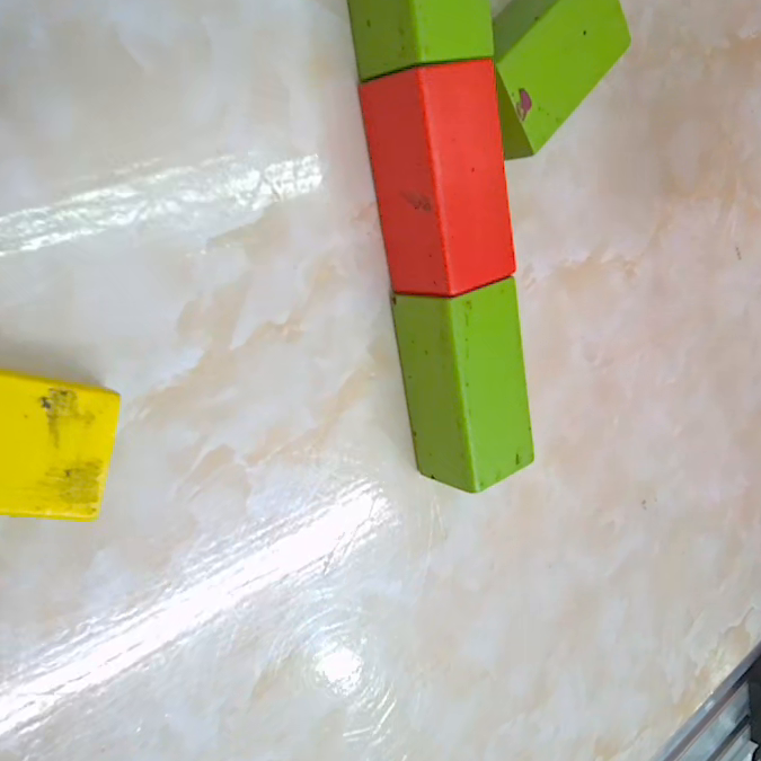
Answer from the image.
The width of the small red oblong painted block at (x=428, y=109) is 4 centimetres.
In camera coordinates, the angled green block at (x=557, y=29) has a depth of 23 centimetres.
